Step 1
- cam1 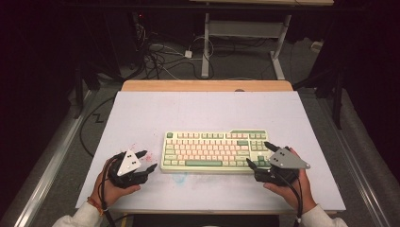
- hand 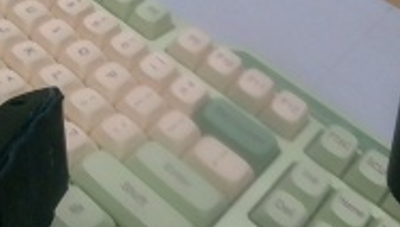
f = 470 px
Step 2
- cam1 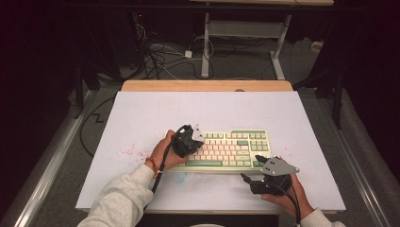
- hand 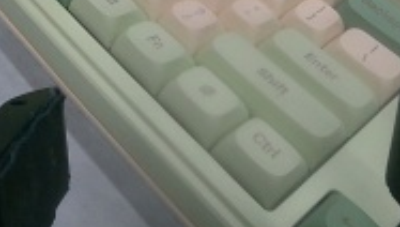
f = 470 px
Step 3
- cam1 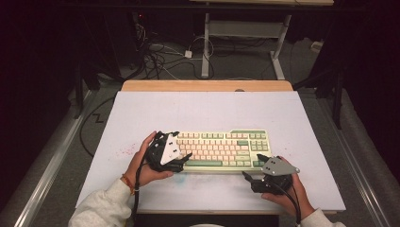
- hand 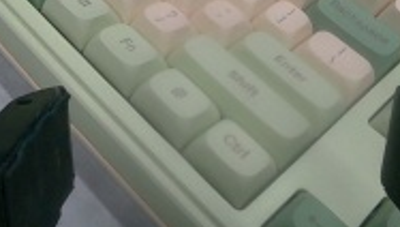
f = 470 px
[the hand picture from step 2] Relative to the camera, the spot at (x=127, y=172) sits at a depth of 14.6 cm.
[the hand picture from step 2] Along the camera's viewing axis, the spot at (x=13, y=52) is 16.5 cm out.
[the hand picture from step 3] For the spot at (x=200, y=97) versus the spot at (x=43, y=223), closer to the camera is the spot at (x=43, y=223).
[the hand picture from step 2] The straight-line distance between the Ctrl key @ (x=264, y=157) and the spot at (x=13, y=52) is 9.9 cm.
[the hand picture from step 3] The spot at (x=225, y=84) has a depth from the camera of 14.2 cm.
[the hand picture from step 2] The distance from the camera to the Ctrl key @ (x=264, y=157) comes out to 12.5 cm.
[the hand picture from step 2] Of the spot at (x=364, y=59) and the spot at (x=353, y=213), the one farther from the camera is the spot at (x=364, y=59).
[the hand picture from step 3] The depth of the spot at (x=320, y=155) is 14.2 cm.
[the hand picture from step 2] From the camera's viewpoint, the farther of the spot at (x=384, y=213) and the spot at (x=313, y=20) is the spot at (x=313, y=20).
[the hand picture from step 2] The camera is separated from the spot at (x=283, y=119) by 13.5 cm.
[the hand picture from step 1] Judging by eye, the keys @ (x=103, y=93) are 20.1 cm from the camera.
